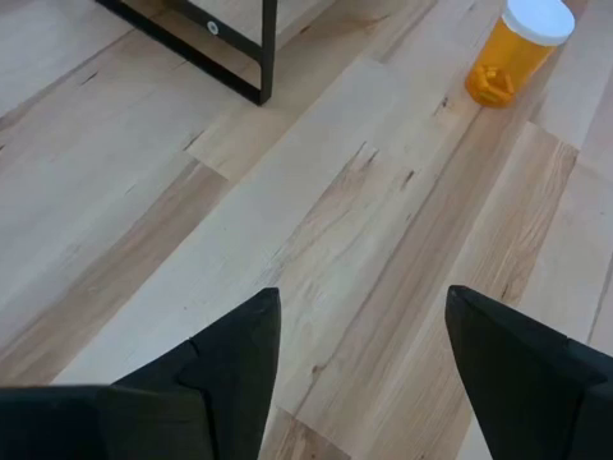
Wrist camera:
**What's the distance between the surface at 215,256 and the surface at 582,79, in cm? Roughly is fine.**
Straight line: 33 cm.

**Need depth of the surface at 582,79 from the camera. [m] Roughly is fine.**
Somewhere near 0.33 m.

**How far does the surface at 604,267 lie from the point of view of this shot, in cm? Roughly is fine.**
Roughly 25 cm from the viewpoint.

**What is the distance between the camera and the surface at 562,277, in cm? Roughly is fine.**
It's 24 cm away.

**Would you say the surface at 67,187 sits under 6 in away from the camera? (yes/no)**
No.

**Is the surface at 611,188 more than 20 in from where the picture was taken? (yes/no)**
No.

